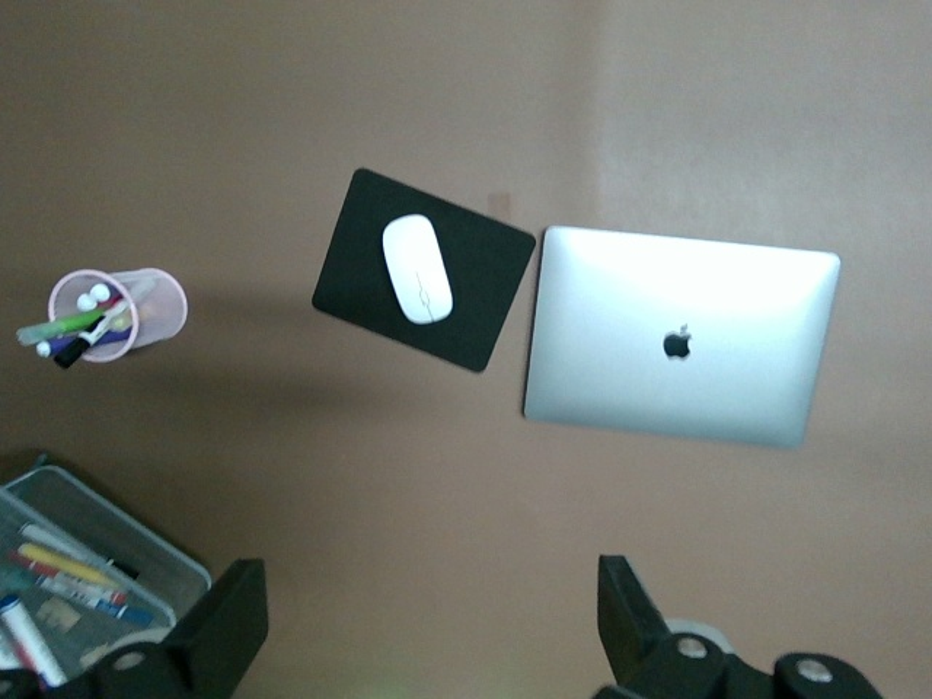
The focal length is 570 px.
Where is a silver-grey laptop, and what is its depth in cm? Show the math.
Position in the image: (667, 335)
Edge pixels: (534, 322), (820, 351)
Size in pixels = sqrt((820 - 534)^2 + (351 - 322)^2) = 287 px
Physical size: about 30.0 cm
Distance = focal length * physical size / size in pixels = 570 * 30.0 / 287 = 59.6 cm
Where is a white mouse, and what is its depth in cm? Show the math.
Position in the image: (409, 239)
Edge pixels: (402, 218), (431, 321)
Size in pixels = sqrt((431 - 402)^2 + (321 - 218)^2) = 107 px
Physical size: about 11.2 cm
Distance = focal length * physical size / size in pixels = 570 * 11.2 / 107 = 59.7 cm
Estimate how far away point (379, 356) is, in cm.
63.1
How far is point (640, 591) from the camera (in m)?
0.13
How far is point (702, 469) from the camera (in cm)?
62.7
